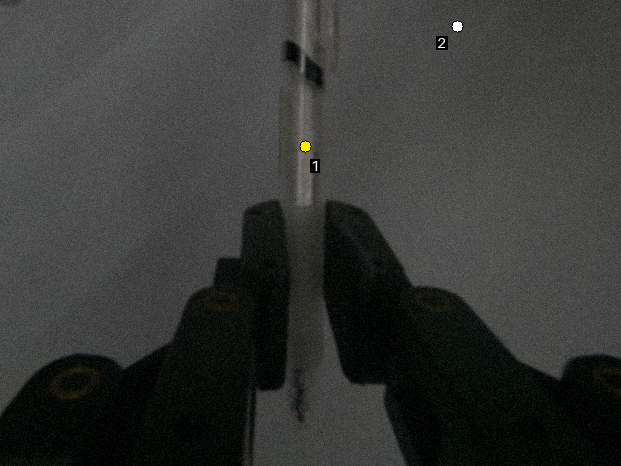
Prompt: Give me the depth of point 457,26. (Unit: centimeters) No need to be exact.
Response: 21 cm

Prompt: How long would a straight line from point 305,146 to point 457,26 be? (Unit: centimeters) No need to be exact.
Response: 15 cm

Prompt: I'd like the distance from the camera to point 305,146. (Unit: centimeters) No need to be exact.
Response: 10 cm

